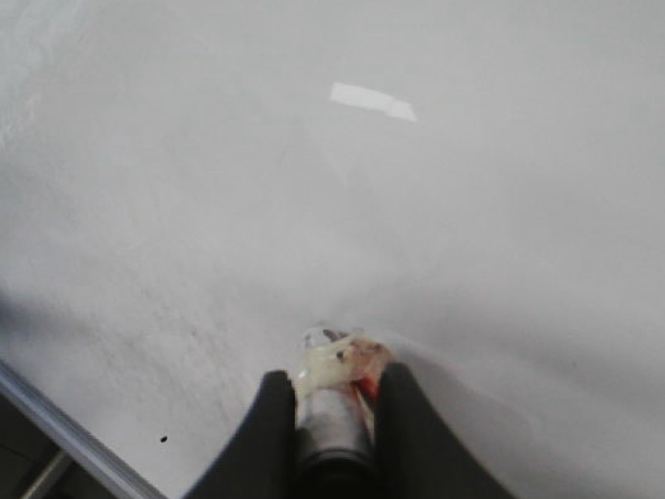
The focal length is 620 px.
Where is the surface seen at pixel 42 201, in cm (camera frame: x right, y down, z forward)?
(-15.0, -2.5, 32.4)

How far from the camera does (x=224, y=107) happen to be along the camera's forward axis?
0.772 feet

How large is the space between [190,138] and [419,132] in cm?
10.3

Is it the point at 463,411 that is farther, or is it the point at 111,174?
the point at 111,174

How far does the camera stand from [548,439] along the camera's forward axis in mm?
187

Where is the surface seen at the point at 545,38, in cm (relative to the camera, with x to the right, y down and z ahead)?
(5.5, -5.4, 16.2)

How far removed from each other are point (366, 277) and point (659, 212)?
0.300 ft

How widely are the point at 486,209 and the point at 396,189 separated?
0.031 m

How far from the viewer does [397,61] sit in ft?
0.617

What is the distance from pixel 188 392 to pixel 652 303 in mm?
198

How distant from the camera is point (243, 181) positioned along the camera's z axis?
23.8 centimetres

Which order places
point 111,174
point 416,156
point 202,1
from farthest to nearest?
point 111,174, point 202,1, point 416,156

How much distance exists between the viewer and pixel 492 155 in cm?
17.7

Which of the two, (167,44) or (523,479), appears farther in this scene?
(167,44)

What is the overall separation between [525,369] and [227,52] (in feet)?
0.489

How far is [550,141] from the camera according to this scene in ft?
0.547

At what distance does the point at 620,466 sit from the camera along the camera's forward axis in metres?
0.176

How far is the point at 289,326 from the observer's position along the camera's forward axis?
239 millimetres

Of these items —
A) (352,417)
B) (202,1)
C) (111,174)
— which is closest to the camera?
(352,417)

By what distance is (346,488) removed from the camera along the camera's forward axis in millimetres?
84

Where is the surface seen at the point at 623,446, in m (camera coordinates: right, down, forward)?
(0.080, 0.054, 0.174)

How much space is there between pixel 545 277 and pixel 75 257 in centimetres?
23.5
